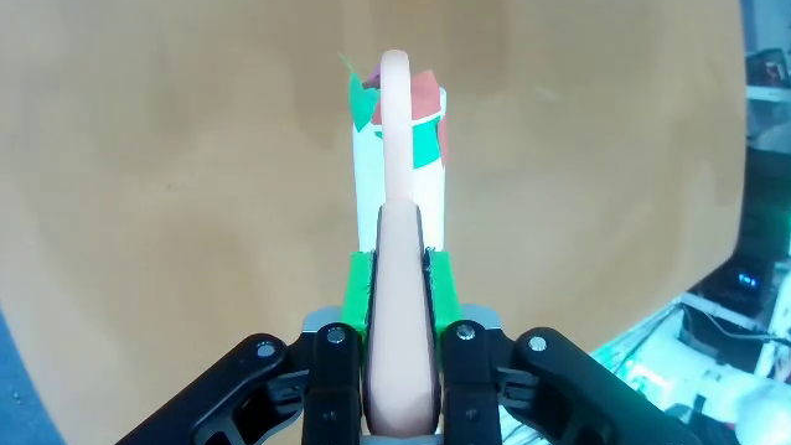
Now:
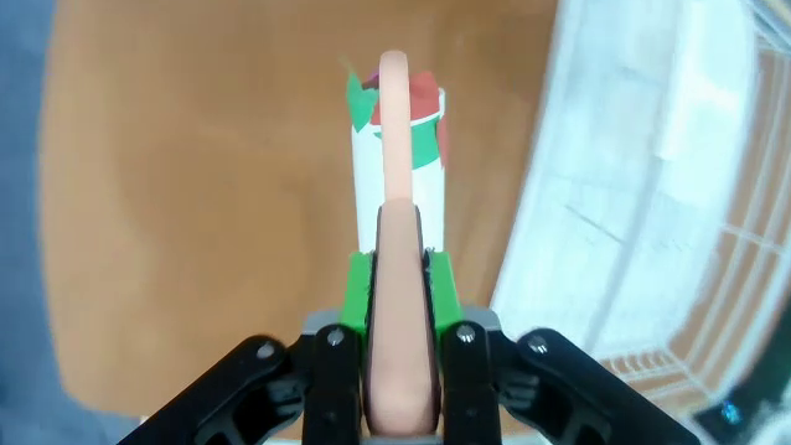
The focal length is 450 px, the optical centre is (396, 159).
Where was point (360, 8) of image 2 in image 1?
[205, 67]
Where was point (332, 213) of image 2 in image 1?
[254, 257]
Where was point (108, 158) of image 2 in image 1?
[49, 280]
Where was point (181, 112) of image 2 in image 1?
[91, 218]
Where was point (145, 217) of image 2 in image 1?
[99, 320]
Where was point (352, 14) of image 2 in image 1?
[201, 75]
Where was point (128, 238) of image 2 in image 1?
[93, 343]
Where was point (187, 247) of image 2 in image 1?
[144, 332]
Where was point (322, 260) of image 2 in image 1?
[263, 302]
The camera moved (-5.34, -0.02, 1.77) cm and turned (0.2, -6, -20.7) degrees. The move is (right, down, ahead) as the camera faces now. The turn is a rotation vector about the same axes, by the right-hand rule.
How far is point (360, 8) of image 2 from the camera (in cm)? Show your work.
Same point in image 1: (205, 67)
Lens distortion: too large to triangulate
Depth by eye ≈ 32.3 cm
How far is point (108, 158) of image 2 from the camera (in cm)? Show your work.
Same point in image 1: (49, 280)
Lens distortion: too large to triangulate
Depth by eye ≈ 29.7 cm
